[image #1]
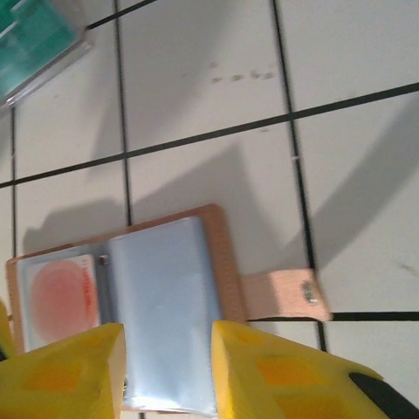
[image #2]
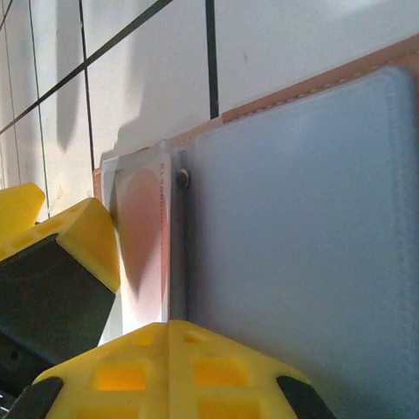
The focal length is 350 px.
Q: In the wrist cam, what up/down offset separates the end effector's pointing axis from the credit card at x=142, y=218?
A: 0.012 metres up
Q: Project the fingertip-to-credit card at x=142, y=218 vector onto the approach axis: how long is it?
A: 0.048 metres
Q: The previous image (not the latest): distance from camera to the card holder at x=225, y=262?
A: 0.181 metres
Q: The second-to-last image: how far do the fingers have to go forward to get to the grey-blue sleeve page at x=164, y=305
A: 0.079 metres
